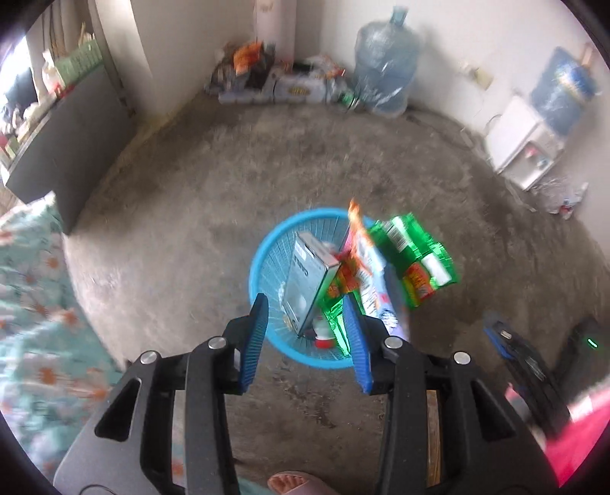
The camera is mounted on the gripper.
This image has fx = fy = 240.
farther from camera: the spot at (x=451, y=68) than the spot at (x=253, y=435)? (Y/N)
Y
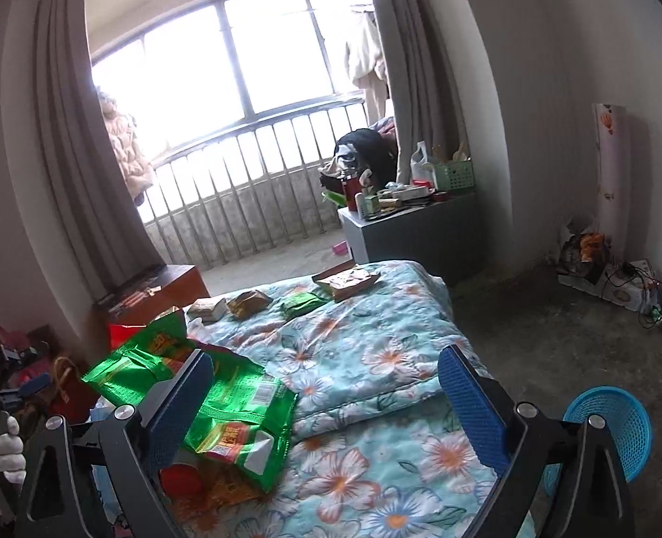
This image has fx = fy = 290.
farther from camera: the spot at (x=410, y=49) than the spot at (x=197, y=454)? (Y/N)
Y
